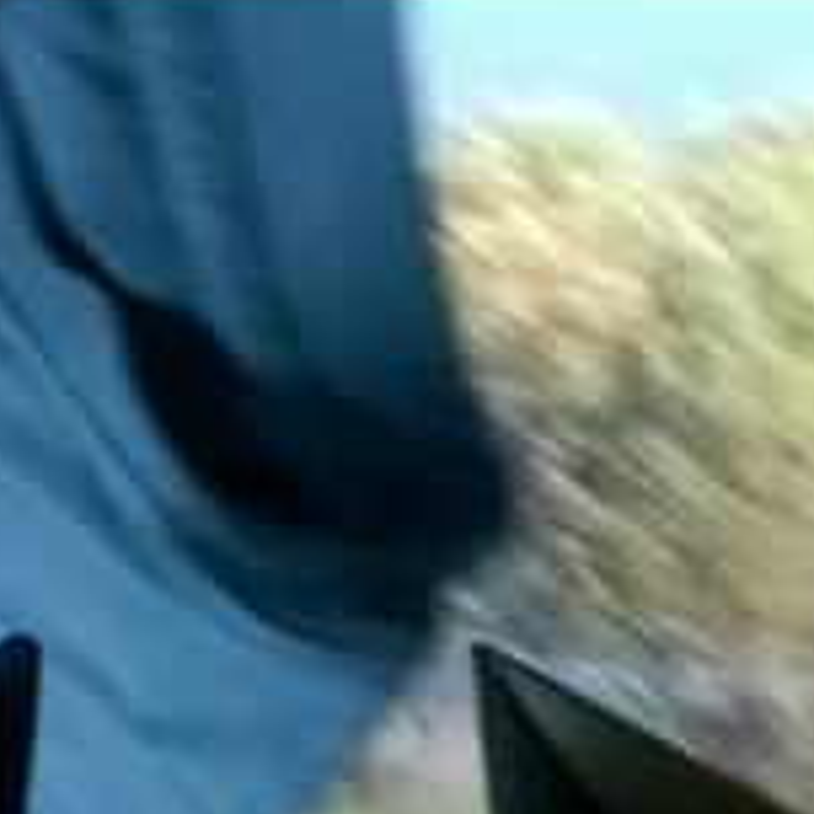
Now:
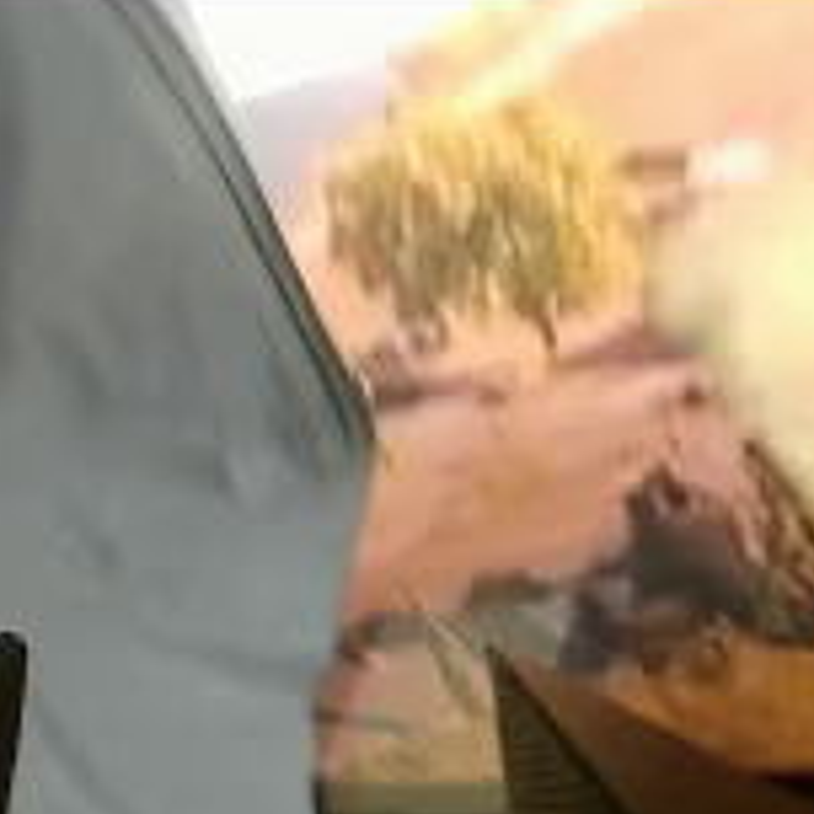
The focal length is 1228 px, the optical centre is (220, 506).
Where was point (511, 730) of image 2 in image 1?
on the gripper
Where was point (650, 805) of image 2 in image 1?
on the gripper
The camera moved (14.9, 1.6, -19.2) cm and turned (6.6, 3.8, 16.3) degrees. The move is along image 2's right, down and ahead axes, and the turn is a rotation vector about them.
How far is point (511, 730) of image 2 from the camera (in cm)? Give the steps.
Same point in image 1: it moves with the camera, so can't triangulate
Depth ~ 15.7 cm
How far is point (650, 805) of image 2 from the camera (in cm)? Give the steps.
Same point in image 1: it moves with the camera, so can't triangulate
Depth ~ 11.7 cm
